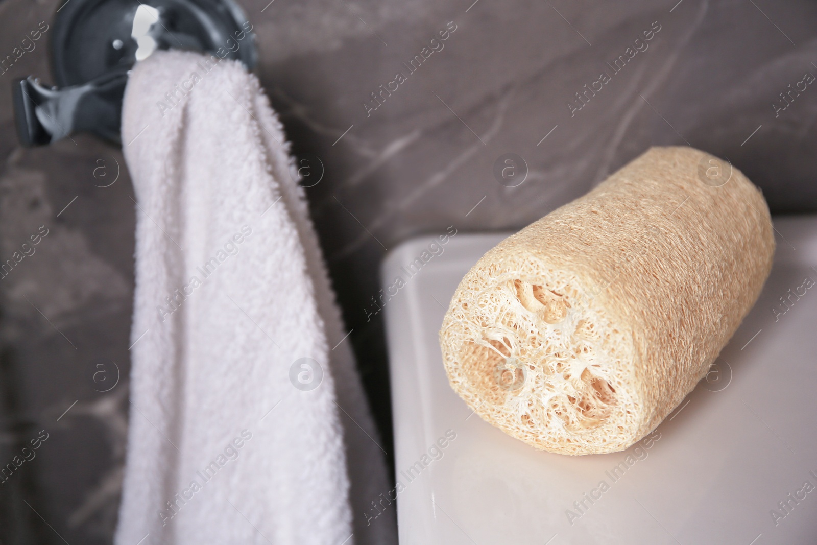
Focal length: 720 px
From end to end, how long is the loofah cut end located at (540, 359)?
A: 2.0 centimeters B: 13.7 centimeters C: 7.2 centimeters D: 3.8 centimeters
C
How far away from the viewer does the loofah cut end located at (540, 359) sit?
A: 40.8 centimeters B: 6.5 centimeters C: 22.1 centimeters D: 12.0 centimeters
C
